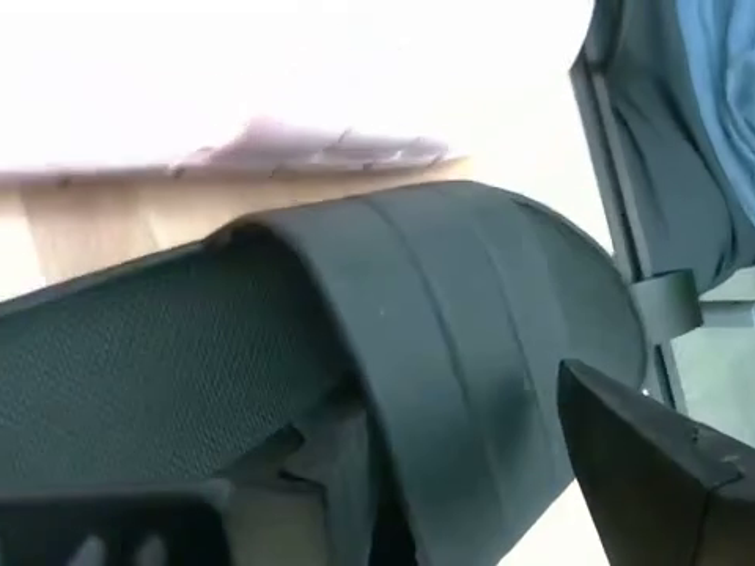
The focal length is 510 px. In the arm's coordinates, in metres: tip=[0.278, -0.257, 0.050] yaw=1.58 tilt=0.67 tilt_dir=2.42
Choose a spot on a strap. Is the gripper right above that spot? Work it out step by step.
Strap: at (390, 315)
Spot straight below the gripper: (474, 377)
Error right in the image ≈ -0.025 m
Error up in the image ≈ 0.011 m
Image right, in the arm's axes = (cos(yaw), sin(yaw)) = (cos(1.58), sin(1.58)) = (-0.009, 1.000)
Image up, in the arm's axes = (-sin(yaw), cos(yaw)) = (-1.000, -0.009)
Move = error right × image right + error up × image up = -0.025 × (-0.009, 1.000) + 0.011 × (-1.000, -0.009) = (-0.011, -0.025) m
New position = tip + move = (0.278, -0.257) + (-0.011, -0.025) = (0.267, -0.282) m
Distance to move = √((-0.011)² + (-0.025)²) = 0.027 m
Lined up (within 0.02 m)? 0.027 ≥ 0.02, so no
